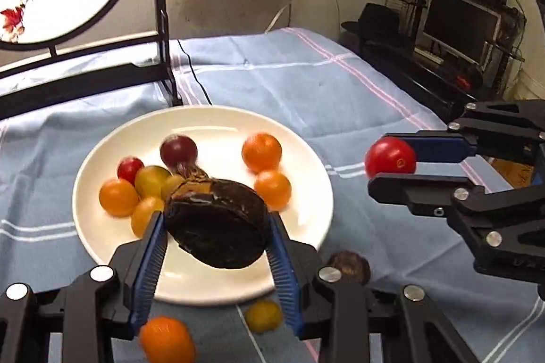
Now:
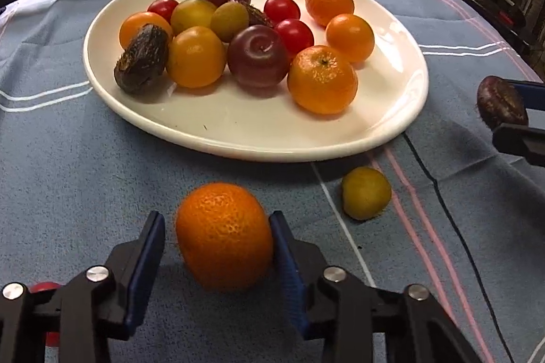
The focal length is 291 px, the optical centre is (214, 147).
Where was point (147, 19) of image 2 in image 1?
[118, 186]
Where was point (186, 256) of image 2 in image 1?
[146, 355]
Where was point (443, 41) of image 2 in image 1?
hidden
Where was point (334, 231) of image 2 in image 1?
[243, 338]
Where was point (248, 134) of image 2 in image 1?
[187, 276]
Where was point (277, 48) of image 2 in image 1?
hidden
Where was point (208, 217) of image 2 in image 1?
[156, 337]
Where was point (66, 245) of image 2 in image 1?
hidden
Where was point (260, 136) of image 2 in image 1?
[196, 277]
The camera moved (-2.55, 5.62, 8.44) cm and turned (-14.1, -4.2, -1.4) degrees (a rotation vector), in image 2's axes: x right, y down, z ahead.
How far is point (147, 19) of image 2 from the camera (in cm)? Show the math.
Same point in image 1: (118, 186)
Lens distortion: too large to triangulate
Depth ≈ 18.5 cm
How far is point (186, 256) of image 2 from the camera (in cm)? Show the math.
Same point in image 1: (146, 355)
Lens distortion: too large to triangulate
Depth ≈ 10.4 cm
